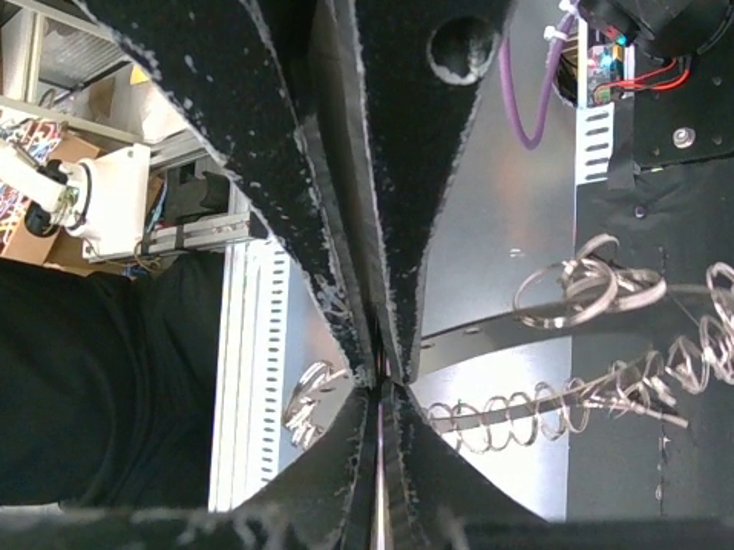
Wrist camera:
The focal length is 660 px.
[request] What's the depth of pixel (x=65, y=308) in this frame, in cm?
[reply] 96.4 cm
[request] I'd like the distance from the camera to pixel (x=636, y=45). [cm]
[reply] 46.8 cm
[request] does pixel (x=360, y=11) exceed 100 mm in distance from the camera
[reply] no
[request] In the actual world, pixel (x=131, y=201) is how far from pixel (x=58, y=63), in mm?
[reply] 2409 mm
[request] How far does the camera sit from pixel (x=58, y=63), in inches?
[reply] 115.9 in
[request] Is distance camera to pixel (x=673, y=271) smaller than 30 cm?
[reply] no
